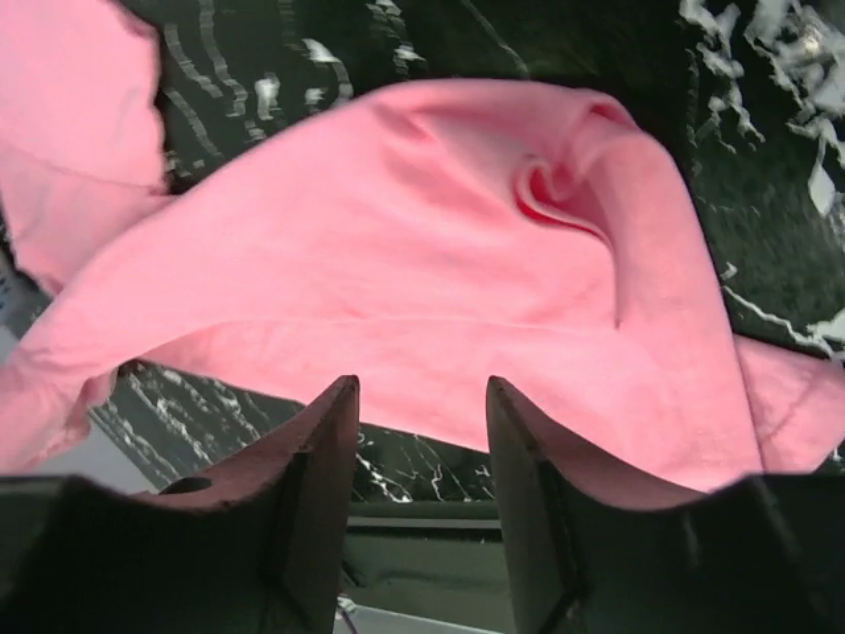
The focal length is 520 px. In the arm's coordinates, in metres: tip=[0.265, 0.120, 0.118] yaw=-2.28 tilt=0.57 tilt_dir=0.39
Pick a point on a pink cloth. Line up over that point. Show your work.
Pink cloth: at (436, 237)
Going straight down, the gripper lands at: (541, 244)
Gap right in the image ≈ -0.053 m
Gap up in the image ≈ -0.010 m
Image right, in the arm's axes = (cos(yaw), sin(yaw)) = (cos(-2.28), sin(-2.28)) = (-0.651, -0.759)
Image up, in the arm's axes = (-sin(yaw), cos(yaw)) = (0.759, -0.651)
Move = gap right × image right + gap up × image up = -0.053 × (-0.651, -0.759) + (-0.010) × (0.759, -0.651) = (0.027, 0.047) m
New position = tip + move = (0.265, 0.120) + (0.027, 0.047) = (0.292, 0.167) m
Distance to move = √(0.027² + 0.047²) = 0.054 m
Lined up to begin with (within 0.02 m)? 0.054 ≥ 0.02, so no
